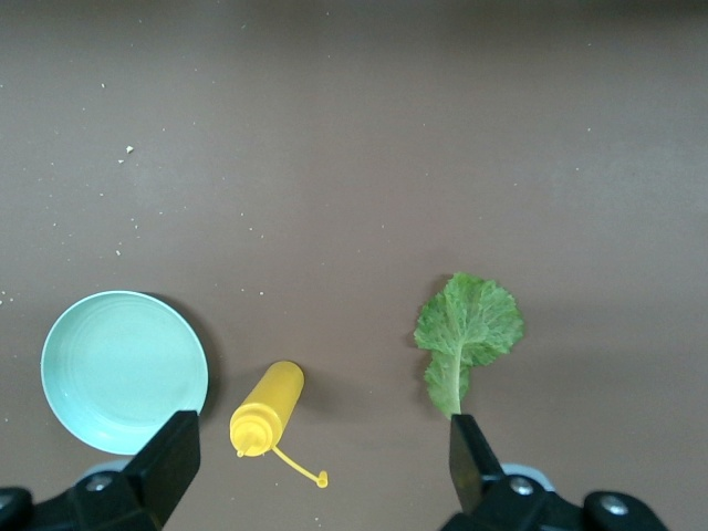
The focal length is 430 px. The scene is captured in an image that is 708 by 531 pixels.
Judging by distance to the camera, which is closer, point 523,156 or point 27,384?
point 523,156

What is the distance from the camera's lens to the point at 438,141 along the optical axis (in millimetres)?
490

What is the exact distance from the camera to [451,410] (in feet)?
1.580

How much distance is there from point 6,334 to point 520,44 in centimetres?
70.3

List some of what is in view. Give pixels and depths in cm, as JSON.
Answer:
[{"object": "leaf", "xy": [467, 323], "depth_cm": 49.1}]

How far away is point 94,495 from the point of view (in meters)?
0.100

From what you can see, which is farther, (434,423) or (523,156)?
(434,423)

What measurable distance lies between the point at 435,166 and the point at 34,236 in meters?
0.485

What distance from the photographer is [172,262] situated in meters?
0.510

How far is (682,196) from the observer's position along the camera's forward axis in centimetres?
49.0

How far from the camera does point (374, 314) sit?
1.680ft

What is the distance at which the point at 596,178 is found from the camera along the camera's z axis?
19.30 inches

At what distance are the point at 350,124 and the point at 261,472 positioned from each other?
0.438m

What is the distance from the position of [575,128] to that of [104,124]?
1.790 ft

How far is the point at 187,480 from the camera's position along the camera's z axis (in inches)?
5.40

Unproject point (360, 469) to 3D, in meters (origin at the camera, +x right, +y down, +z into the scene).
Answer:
(0.004, 0.252, 0.531)

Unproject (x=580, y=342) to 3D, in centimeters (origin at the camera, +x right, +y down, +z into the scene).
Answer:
(26.7, 9.0, 51.0)
